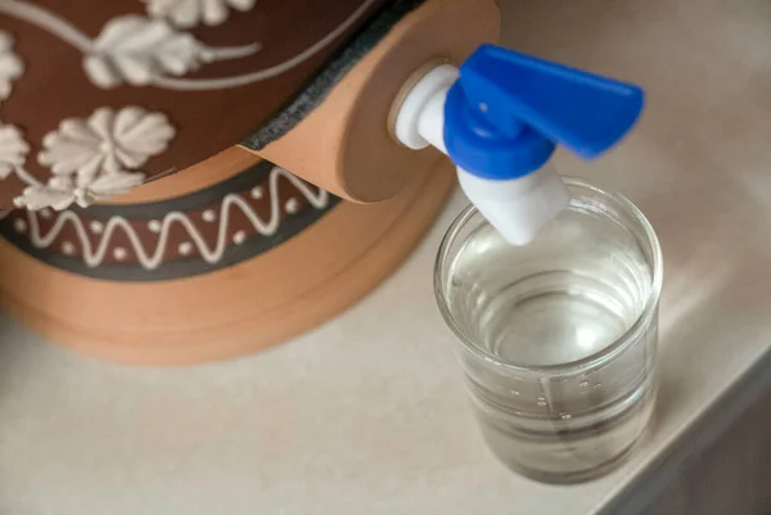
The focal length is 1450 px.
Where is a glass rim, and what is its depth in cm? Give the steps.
Position in the image: (569, 364)
Endpoints: (438, 305), (662, 276)
Span in the image = sqrt((662 - 438)^2 + (305 - 276)^2) = 226 px
Real span: about 7.2 cm
Depth = focal length * real span / span in the image = 1450 * 7.2 / 226 = 46.2 cm
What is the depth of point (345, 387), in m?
0.542
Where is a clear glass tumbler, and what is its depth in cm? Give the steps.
Position in the image: (558, 333)
Endpoints: (563, 482), (566, 179)
Span in the image = sqrt((566 - 563)^2 + (482 - 179)^2) = 303 px
Real span: about 10.6 cm
Depth = focal length * real span / span in the image = 1450 * 10.6 / 303 = 50.7 cm
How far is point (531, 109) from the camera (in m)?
0.385
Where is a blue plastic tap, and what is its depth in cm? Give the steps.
Position in the image: (514, 130)
Endpoints: (396, 130), (632, 125)
Span in the image = sqrt((632 - 396)^2 + (130 - 125)^2) = 236 px
Real span: about 6.5 cm
Depth = focal length * real span / span in the image = 1450 * 6.5 / 236 = 39.9 cm
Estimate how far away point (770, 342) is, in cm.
50.9
